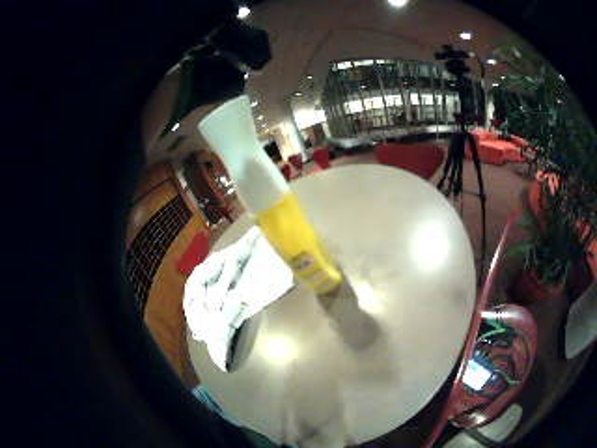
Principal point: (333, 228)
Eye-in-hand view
Depth comparison between the spot at pixel (321,329) and the spot at pixel (273,210): which is farther?
1. the spot at pixel (321,329)
2. the spot at pixel (273,210)
Answer: 1.
Depth comparison between the spot at pixel (329,208) and the spot at pixel (387,204): which is farther?
1. the spot at pixel (329,208)
2. the spot at pixel (387,204)
Answer: 1.
How much distance separates the camera from the spot at pixel (437,256)?
1. 31.5 cm
2. 18.1 cm
Answer: 2.
What is the distance between the camera and the spot at pixel (400,284)?
1. 34.3 cm
2. 65.6 cm
3. 18.0 cm
4. 125.4 cm
Answer: 3.
depth from camera for the spot at pixel (461,247)
1. 51.3 cm
2. 17.0 cm
3. 29.5 cm
Answer: 2.
dist the spot at pixel (461,247) to the spot at pixel (387,204)?
1. 18.2 cm
2. 27.9 cm
Answer: 1.
